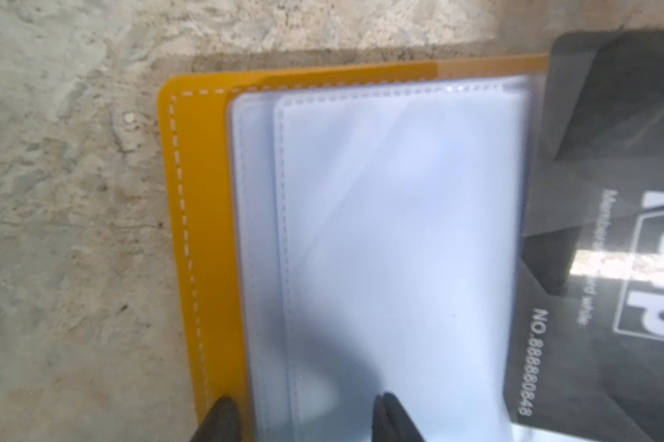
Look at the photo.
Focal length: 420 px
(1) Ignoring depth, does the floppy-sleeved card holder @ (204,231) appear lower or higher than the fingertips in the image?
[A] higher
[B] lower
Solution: [A] higher
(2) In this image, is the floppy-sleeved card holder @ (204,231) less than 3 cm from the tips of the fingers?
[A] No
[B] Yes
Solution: [A] No
